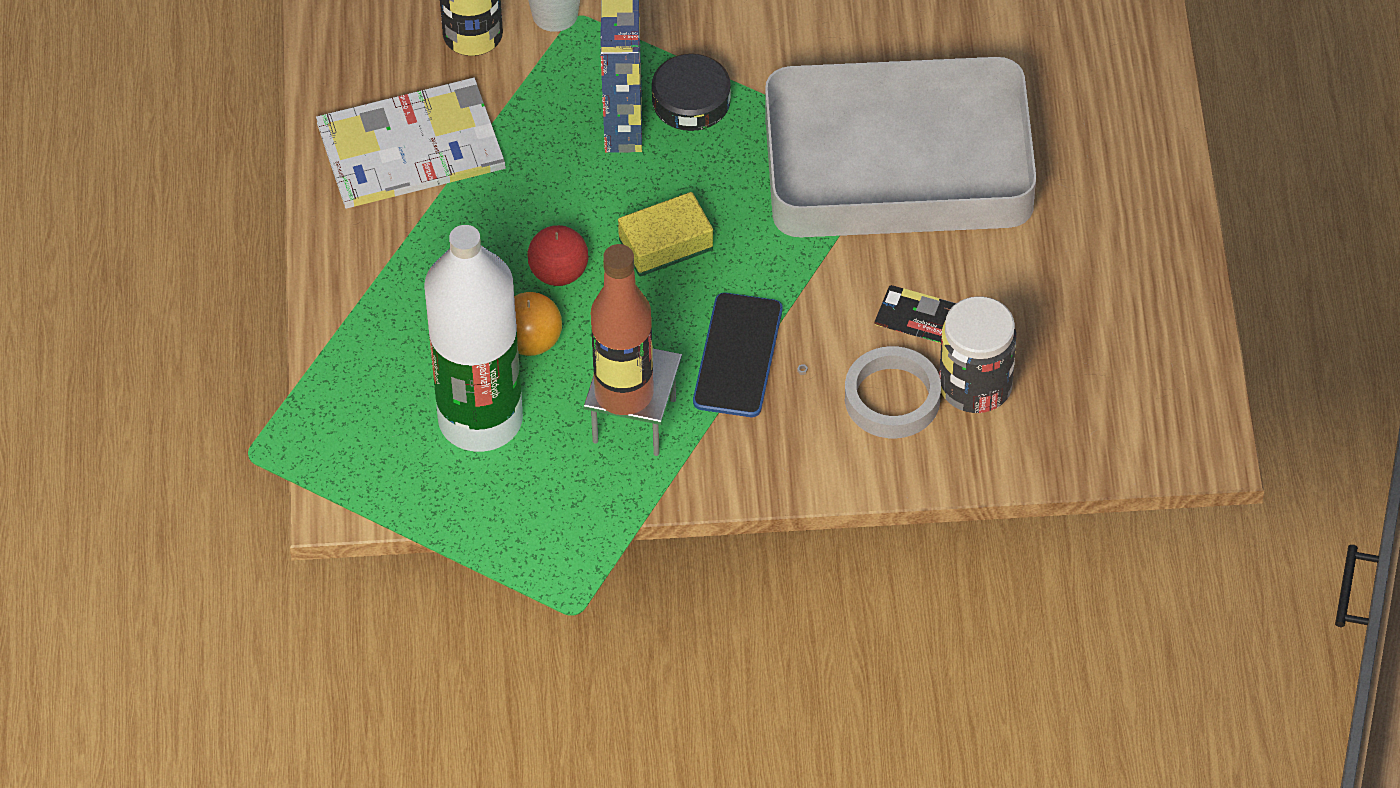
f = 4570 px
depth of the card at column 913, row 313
roughly 480 cm
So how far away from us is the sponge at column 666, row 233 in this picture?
roughly 481 cm
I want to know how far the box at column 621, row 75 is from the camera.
roughly 481 cm
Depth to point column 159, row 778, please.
roughly 528 cm
